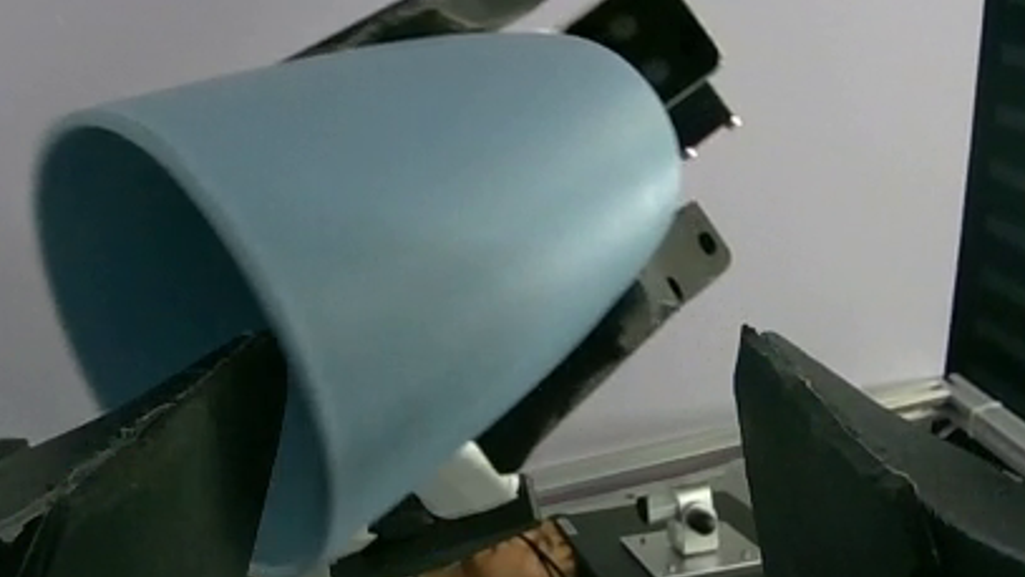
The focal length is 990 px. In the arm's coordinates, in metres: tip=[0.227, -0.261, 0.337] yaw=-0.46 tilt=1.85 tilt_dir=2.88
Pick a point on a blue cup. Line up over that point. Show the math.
Blue cup: at (429, 212)
Going straight down, the gripper lands at: (457, 405)
Error right in the picture ≈ -0.014 m
Error up in the picture ≈ -0.025 m (measured in the arm's xy plane; from this camera angle, the point appears above the landing spot)
Picture right, in the arm's axes = (cos(yaw), sin(yaw)) = (cos(-0.46), sin(-0.46)) = (0.896, -0.444)
Picture up, in the arm's axes = (-sin(yaw), cos(yaw)) = (0.444, 0.896)
Move = error right × picture right + error up × picture up = -0.014 × (0.896, -0.444) + (-0.025) × (0.444, 0.896) = (-0.024, -0.016) m
Goal = tip + move = (0.227, -0.261) + (-0.024, -0.016) = (0.203, -0.277) m
Length of the move = √((-0.024)² + (-0.016)²) = 0.029 m
Lined up to begin with (within 0.02 m)? 0.029 ≥ 0.02, so no
